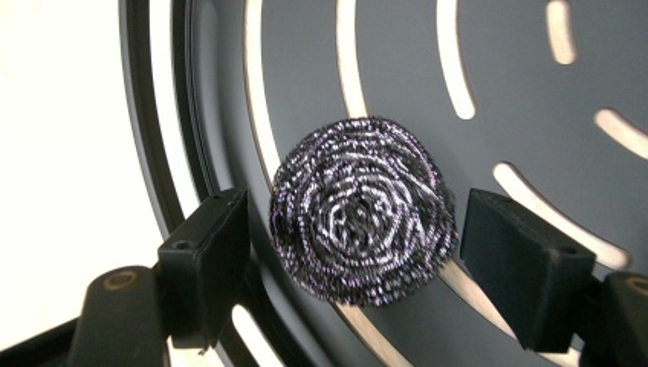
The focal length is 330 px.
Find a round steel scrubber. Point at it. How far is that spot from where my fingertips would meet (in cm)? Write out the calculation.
Where the fingertips would meet: pixel (349, 202), depth ≈ 11.2 cm
Round steel scrubber: pixel (359, 210), depth ≈ 9.4 cm
Forward = object depth - fingertip depth = 9.4 - 11.2 = -1.8 cm
Right of the fingertips ≈ 0.2 cm
Down from the fingertips ≈ 0.1 cm
Distance = sqrt(forward^2 + right^2 + down^2) = sqrt((-1.8)^2 + 0.2^2 + 0.1^2) = 1.8 cm
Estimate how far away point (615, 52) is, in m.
0.122
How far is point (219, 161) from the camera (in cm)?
14.2
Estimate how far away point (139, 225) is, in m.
0.151
